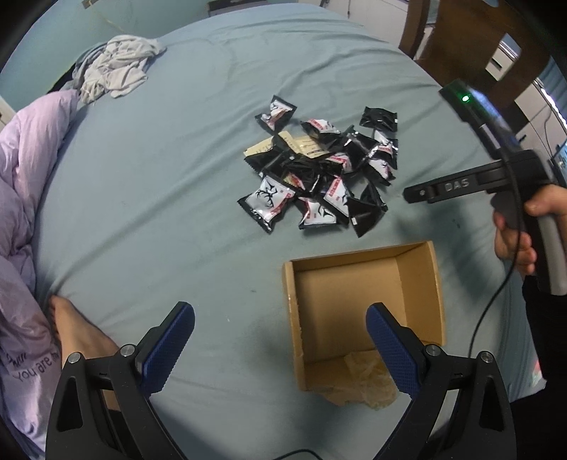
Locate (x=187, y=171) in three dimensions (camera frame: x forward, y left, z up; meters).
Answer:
(0.308, 0.146, 0.108)

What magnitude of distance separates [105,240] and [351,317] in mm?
403

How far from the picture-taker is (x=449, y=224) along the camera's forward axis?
0.956 feet

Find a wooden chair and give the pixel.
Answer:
[471,39]

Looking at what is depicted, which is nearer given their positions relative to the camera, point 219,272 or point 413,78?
point 219,272

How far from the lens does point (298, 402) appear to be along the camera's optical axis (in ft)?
0.77

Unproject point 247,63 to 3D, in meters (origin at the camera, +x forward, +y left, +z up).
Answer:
(0.370, 0.077, 0.404)

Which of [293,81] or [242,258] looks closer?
[242,258]

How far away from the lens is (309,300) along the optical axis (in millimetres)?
265

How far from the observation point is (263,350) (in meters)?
0.25

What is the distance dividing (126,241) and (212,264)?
6.20 inches

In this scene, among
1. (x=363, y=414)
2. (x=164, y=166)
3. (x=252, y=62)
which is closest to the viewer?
(x=363, y=414)

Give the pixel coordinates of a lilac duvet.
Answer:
(21,197)

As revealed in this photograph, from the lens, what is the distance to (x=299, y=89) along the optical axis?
0.35 metres

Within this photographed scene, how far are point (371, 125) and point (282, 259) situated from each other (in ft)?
0.92

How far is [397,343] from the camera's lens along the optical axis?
0.07 m

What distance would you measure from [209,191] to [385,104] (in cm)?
38.2

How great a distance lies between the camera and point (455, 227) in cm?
29.1

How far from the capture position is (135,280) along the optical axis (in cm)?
27.1
